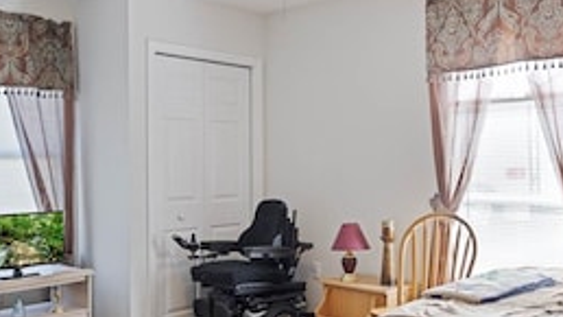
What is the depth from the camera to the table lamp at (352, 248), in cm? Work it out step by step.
Edges: (350, 221), (350, 276)
Physical size across the line of sight: about 35.5 cm
Size in the image = 276 - 221 = 55 px
Focal length: about 640 px
Distance = focal length * physical size / size in the image = 640 * 35.5 / 55 = 413.1 cm
